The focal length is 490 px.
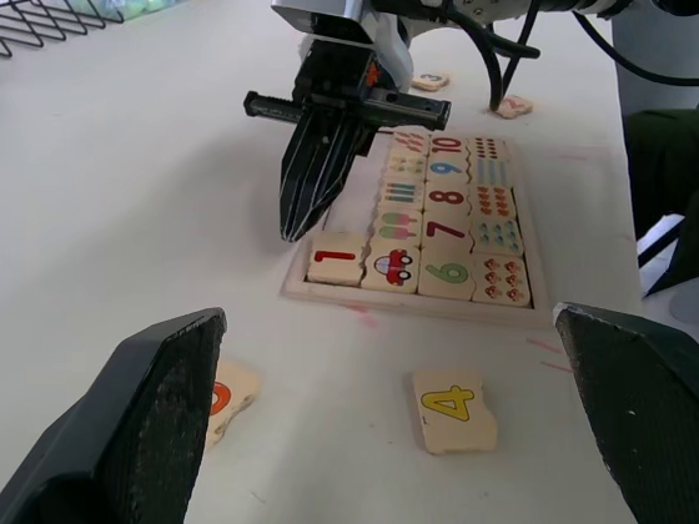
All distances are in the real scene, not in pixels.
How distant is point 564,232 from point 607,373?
23.2cm

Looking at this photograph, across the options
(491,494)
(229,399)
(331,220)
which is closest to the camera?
(491,494)

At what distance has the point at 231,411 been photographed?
19.3 cm

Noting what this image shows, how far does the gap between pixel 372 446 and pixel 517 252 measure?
0.469ft

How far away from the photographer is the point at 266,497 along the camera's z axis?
6.72 inches

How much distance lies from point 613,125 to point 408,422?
34.5 cm

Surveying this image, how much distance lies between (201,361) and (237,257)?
190 mm

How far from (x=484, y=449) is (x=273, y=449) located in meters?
0.08

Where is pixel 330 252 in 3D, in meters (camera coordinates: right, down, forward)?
(-0.011, -0.005, 0.271)

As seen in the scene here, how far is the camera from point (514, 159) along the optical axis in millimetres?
361

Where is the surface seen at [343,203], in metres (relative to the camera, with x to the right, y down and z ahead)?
(-0.004, -0.037, 0.312)

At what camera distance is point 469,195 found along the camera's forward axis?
0.32 metres

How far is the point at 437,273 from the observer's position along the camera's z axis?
10.15 inches

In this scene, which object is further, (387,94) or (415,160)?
(415,160)

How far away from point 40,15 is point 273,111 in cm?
55.1

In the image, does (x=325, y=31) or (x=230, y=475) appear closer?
(x=230, y=475)

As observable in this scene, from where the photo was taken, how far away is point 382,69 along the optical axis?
262mm

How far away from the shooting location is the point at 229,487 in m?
0.17

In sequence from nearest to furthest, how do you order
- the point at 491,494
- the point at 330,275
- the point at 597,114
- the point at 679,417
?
the point at 679,417 < the point at 491,494 < the point at 330,275 < the point at 597,114

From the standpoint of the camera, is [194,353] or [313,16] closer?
[194,353]

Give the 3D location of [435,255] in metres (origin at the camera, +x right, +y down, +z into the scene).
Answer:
(0.047, -0.004, 0.269)

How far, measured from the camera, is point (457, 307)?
0.793 feet

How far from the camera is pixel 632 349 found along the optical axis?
7.7cm
